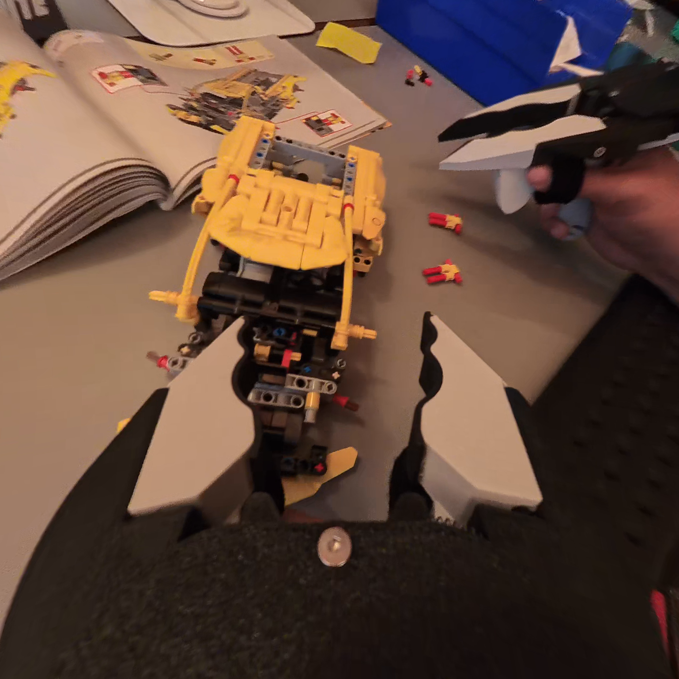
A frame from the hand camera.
- distance the surface at (301, 438) and the surface at (191, 329)
In mm, please.
= 97
- Give me the depth of the surface at (402, 307). In mm, please.
= 227
- The surface at (191, 329) — depth in mm?
= 186
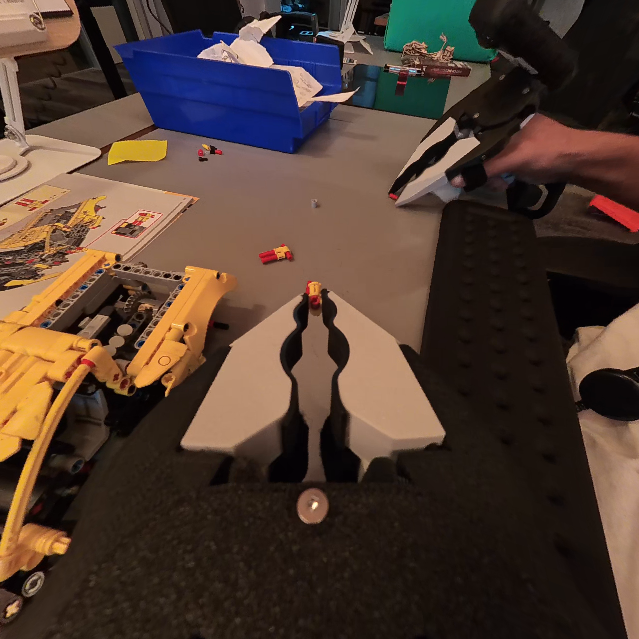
- distance the surface at (323, 544) and the surface at (567, 7)
In mm, please.
= 6726
- Give me the depth of the surface at (305, 454). In mm, please.
= 166
- The surface at (288, 463) — depth in mm?
= 163
